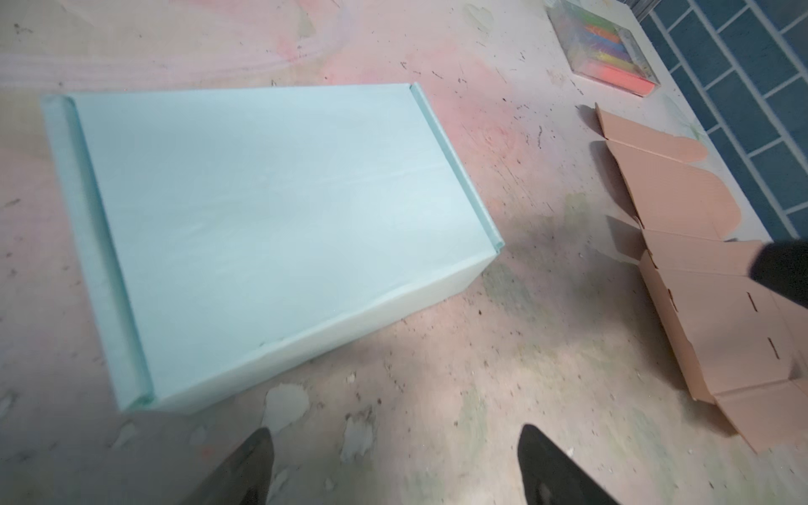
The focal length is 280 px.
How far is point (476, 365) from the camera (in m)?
0.16
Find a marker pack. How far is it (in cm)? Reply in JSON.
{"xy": [607, 47], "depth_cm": 35.1}
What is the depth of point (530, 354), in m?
0.18
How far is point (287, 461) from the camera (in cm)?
11.9
